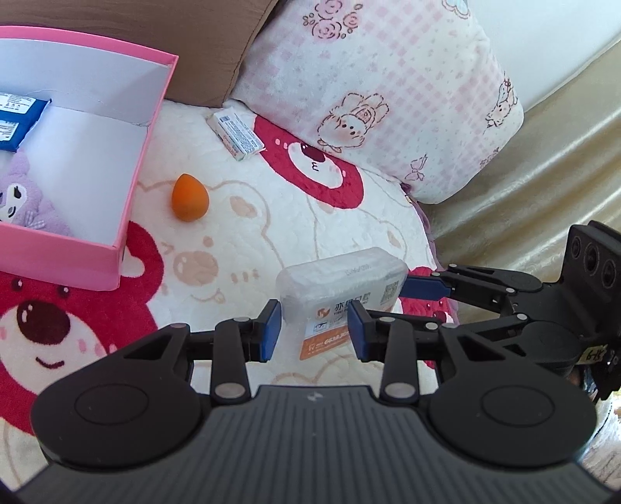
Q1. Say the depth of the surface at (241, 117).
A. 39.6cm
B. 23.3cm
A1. A.

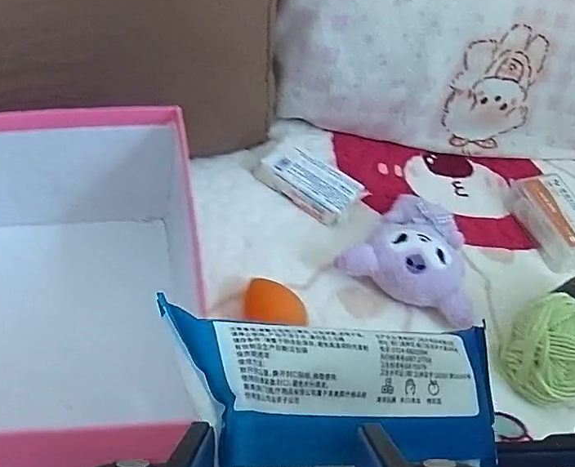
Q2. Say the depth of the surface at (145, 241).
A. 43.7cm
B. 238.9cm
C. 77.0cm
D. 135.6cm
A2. A.

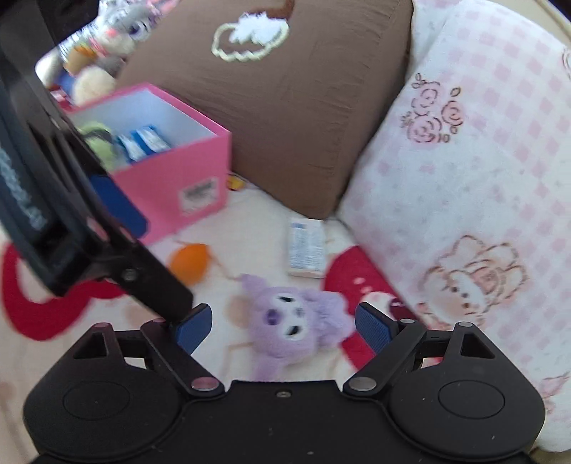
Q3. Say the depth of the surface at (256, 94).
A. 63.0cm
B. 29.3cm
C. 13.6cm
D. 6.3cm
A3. B.

